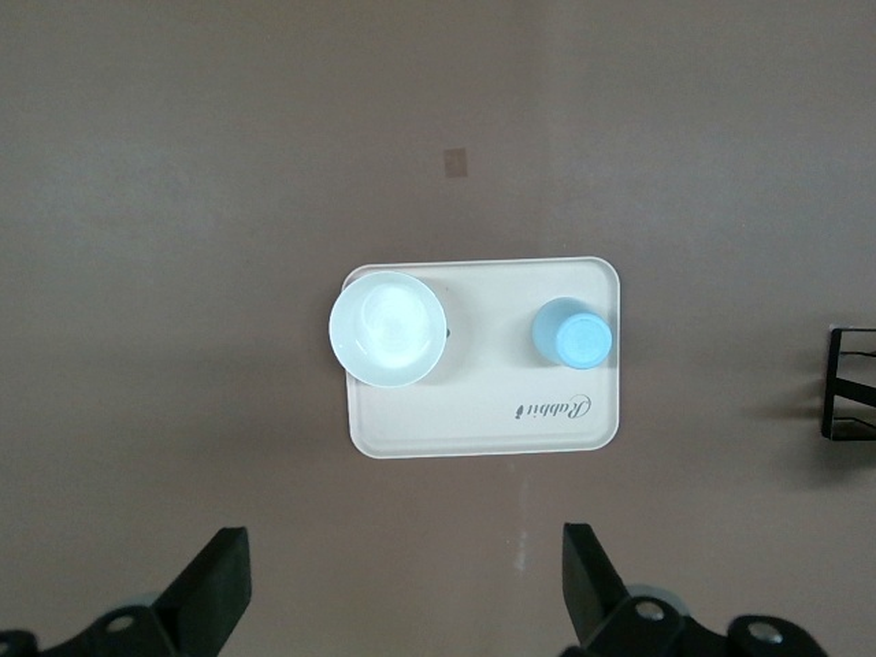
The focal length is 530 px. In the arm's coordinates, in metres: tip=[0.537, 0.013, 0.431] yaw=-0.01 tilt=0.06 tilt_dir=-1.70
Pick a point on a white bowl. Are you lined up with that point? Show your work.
White bowl: pixel (388, 322)
Spot straight below the gripper: (435, 338)
Offset right in the picture ≈ -0.050 m
Offset up in the picture ≈ 0.015 m
Picture right, in the arm's axes = (cos(yaw), sin(yaw)) = (cos(-0.01), sin(-0.01)) = (1.000, -0.010)
Picture up, in the arm's axes = (-sin(yaw), cos(yaw)) = (0.010, 1.000)
Move = offset right × picture right + offset up × picture up = -0.050 × (1.000, -0.010) + 0.015 × (0.010, 1.000) = (-0.050, 0.015) m
New position = tip + move = (0.537, 0.013) + (-0.050, 0.015) = (0.487, 0.028) m
Distance to move = √((-0.050)² + 0.015²) = 0.052 m
Lined up (within 0.02 m)? 0.052 ≥ 0.02, so no
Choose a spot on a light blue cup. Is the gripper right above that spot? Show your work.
Light blue cup: pixel (570, 336)
Spot straight below the gripper: (435, 338)
Offset right in the picture ≈ 0.131 m
Offset up in the picture ≈ 0.006 m
Picture right, in the arm's axes = (cos(yaw), sin(yaw)) = (cos(-0.01), sin(-0.01)) = (1.000, -0.010)
Picture up, in the arm's axes = (-sin(yaw), cos(yaw)) = (0.010, 1.000)
Move = offset right × picture right + offset up × picture up = 0.131 × (1.000, -0.010) + 0.006 × (0.010, 1.000) = (0.131, 0.005) m
New position = tip + move = (0.537, 0.013) + (0.131, 0.005) = (0.668, 0.018) m
Distance to move = √(0.131² + 0.005²) = 0.131 m
Lined up (within 0.02 m)? 0.131 ≥ 0.02, so no
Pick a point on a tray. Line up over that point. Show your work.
Tray: pixel (490, 397)
Spot straight below the gripper: (435, 338)
Offset right in the picture ≈ 0.061 m
Offset up in the picture ≈ -0.075 m
Picture right, in the arm's axes = (cos(yaw), sin(yaw)) = (cos(-0.01), sin(-0.01)) = (1.000, -0.010)
Picture up, in the arm's axes = (-sin(yaw), cos(yaw)) = (0.010, 1.000)
Move = offset right × picture right + offset up × picture up = 0.061 × (1.000, -0.010) + (-0.075) × (0.010, 1.000) = (0.060, -0.076) m
New position = tip + move = (0.537, 0.013) + (0.060, -0.076) = (0.597, -0.063) m
Distance to move = √(0.060² + (-0.076)²) = 0.097 m
Lined up before the move (within 0.02 m)? 0.097 ≥ 0.02, so no
